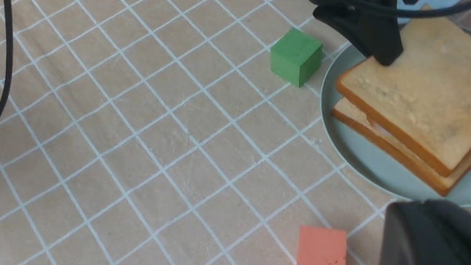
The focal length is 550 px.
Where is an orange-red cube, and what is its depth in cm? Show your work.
Pixel: (321, 256)
Endpoints: (297, 256), (345, 261)
Size in the image = sqrt((345 - 297)^2 + (261 - 256)^2) = 48 px
True size ≈ 3.4 cm
Distance = focal length * true size / size in the image = 550 * 3.4 / 48 = 39.0 cm
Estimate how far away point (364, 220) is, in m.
0.446
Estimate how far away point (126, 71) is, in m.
0.562
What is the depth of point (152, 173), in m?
0.494
